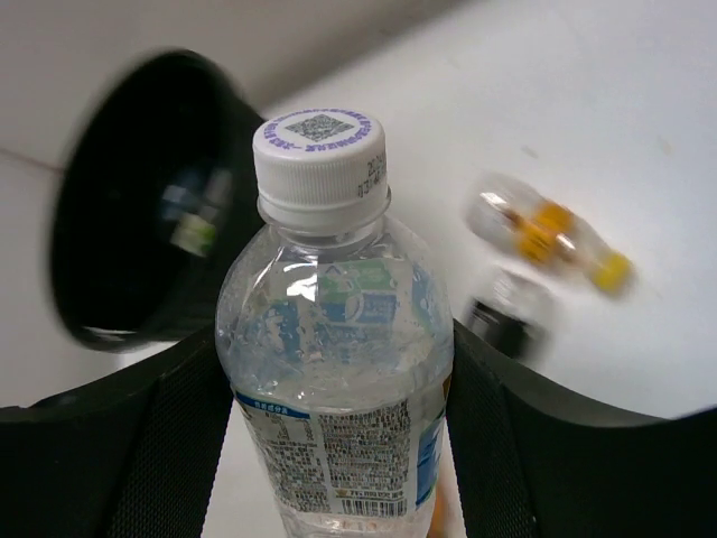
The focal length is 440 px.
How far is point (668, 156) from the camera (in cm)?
39.0
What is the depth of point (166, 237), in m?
0.460
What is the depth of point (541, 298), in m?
0.422
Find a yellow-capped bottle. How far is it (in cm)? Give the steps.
Pixel: (519, 221)
Edge pixels: (476, 195), (625, 282)
Size in pixels = √((625 - 476)² + (282 - 195)²) = 173 px
True size ≈ 16.9 cm
Depth = focal length · true size / size in pixels = 440 · 16.9 / 173 = 43.0 cm
